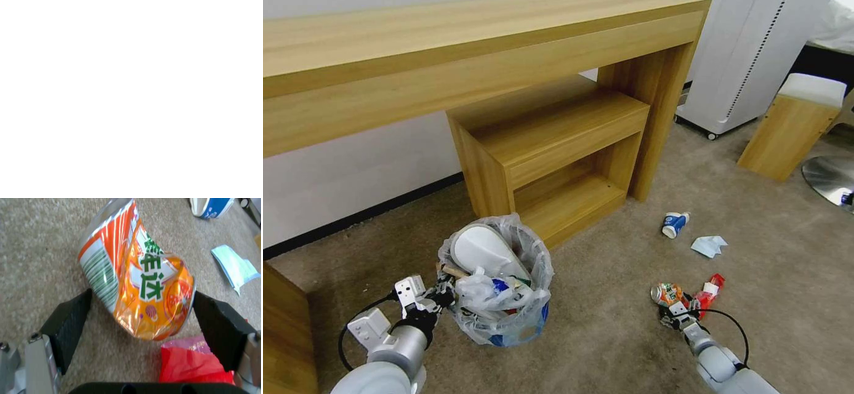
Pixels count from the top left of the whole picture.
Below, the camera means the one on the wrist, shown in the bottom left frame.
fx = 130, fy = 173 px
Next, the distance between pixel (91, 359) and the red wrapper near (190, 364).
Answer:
9.2 cm
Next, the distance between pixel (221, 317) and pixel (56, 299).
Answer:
12.2 cm
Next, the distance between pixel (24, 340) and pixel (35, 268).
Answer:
4.1 cm
